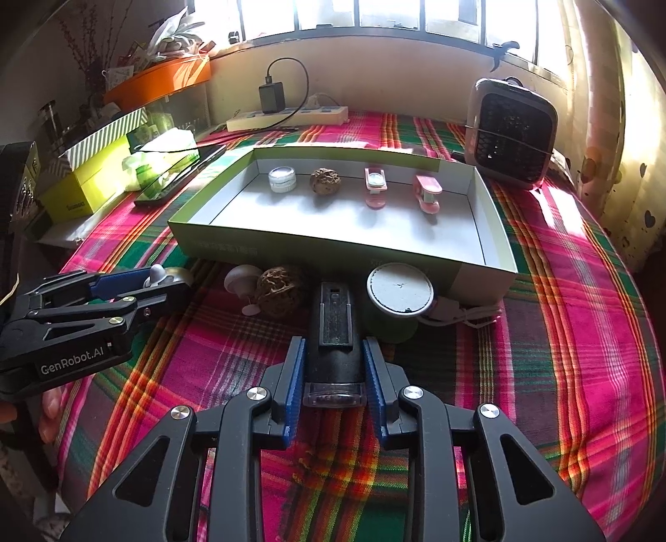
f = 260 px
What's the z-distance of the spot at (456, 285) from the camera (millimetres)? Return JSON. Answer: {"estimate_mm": 134}
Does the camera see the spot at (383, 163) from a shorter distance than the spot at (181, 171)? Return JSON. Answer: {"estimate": true}
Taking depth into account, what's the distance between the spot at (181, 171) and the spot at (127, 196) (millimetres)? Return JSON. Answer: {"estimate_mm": 106}
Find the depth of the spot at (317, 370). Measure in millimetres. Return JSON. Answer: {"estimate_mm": 103}
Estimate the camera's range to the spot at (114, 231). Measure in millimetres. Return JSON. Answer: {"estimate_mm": 242}
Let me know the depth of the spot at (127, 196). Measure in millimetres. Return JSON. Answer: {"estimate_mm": 311}
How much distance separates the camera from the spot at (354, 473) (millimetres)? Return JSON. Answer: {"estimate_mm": 92}
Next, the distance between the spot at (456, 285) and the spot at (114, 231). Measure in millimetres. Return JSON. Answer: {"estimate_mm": 376}
